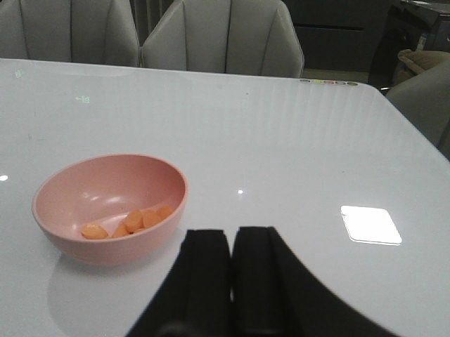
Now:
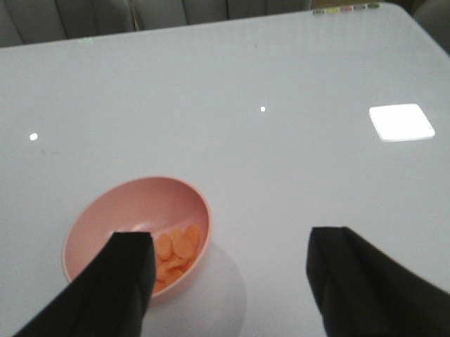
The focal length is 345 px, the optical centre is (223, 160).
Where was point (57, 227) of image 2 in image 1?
[26, 194]
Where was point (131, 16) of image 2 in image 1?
[139, 57]
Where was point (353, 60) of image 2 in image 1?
[331, 117]
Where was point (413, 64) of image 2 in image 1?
[383, 129]
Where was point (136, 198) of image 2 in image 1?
[116, 173]
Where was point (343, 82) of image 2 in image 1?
[321, 130]
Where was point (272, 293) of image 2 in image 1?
hidden
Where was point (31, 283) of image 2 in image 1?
out of view
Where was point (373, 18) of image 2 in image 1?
[351, 93]
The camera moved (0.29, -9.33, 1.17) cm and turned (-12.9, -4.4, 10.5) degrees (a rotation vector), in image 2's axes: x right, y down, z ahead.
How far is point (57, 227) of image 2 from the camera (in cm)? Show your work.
In image 1: (26, 194)
Lens distortion: small
With the camera's turn undone = (26, 194) rotated by (12.9, 4.4, -10.5) degrees = (63, 148)
Shift in y = 148 − 227 = -79 px
Pixels from centre = 148 − 160 = -12 px
Depth = (focal length × move down − pixels from centre × move ahead) / shift = (345 × (-9.33) − (-12) × 1.17) / (-79) = (-3218.85 − (-14.04)) / (-79) = -3204.81 / (-79) = 40.6 cm
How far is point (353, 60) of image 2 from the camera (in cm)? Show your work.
In image 1: (331, 117)
Lens distortion: small
With the camera's turn undone = (331, 117) rotated by (12.9, 4.4, -10.5) degrees = (351, 8)
Shift in y = 8 − 60 = -52 px
Pixels from centre = 8 − 160 = -152 px
Depth = (focal length × move down − pixels from centre × move ahead) / shift = (345 × (-9.33) − (-152) × 1.17) / (-52) = (-3218.85 − (-177.84)) / (-52) = -3041.01 / (-52) = 58.5 cm
